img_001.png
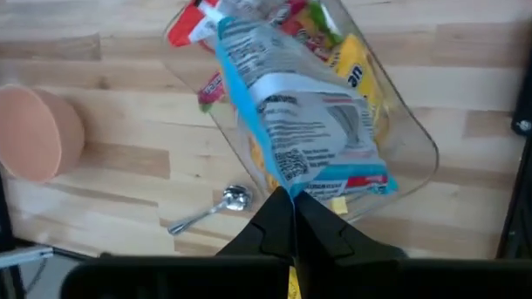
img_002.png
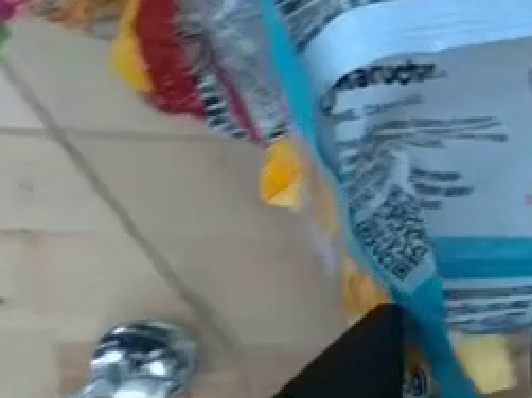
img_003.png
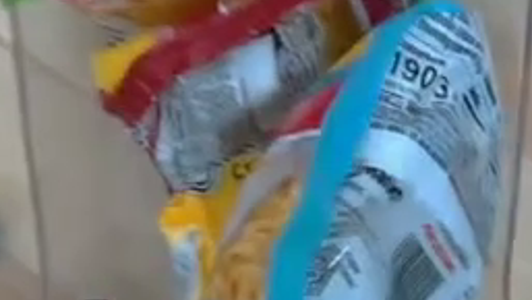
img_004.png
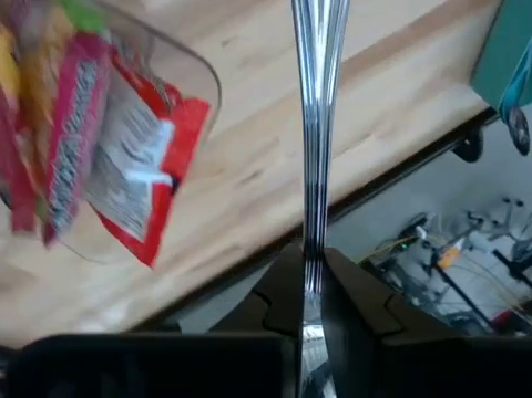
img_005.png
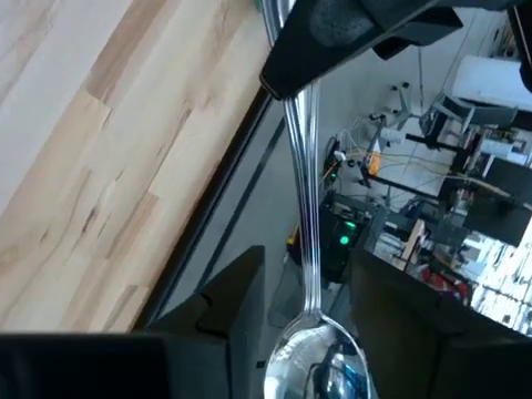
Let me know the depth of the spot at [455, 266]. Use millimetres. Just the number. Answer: 3402
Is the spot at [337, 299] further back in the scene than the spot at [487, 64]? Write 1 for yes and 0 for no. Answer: 0
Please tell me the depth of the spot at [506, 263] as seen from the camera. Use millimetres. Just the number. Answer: 3518
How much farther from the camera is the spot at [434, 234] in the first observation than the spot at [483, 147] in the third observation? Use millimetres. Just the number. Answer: 159
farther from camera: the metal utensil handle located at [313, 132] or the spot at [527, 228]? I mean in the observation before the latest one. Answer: spot at [527, 228]
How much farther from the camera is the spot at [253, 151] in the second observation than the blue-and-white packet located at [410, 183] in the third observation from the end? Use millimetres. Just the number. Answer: 126
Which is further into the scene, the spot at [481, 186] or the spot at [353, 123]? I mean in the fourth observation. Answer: spot at [481, 186]
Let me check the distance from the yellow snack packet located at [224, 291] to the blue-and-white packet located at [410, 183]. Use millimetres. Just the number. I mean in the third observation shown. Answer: 50
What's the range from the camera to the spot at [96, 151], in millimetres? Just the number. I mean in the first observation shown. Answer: 479
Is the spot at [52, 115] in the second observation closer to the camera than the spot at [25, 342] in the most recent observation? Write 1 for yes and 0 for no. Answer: 0
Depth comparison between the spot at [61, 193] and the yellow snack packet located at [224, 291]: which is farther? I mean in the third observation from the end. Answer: spot at [61, 193]
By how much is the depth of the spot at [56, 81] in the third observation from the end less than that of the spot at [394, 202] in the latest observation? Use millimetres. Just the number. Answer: 3416
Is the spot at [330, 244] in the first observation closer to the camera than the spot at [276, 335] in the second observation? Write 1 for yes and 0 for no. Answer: 1
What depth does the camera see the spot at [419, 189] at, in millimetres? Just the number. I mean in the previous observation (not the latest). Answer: 2618
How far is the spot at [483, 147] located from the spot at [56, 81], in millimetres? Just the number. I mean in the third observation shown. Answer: 199
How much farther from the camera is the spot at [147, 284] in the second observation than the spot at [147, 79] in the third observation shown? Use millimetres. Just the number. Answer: 110
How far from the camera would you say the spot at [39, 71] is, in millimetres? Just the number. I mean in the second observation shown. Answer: 303
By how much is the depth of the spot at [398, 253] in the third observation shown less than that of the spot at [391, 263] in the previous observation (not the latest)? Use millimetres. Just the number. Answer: 3056
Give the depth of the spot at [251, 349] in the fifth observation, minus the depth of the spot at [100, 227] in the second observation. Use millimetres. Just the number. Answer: -231
